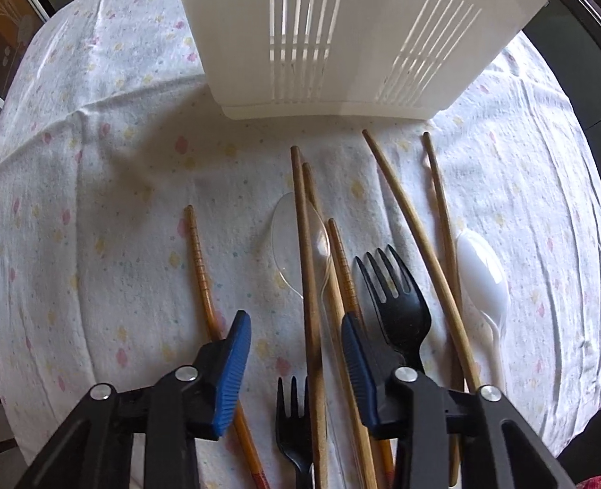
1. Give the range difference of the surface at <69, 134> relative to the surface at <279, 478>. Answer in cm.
roughly 2.1 cm
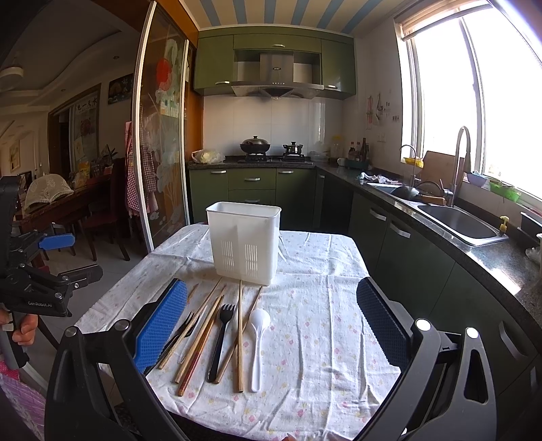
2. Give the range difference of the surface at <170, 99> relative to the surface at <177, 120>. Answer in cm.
roughly -23.2 cm
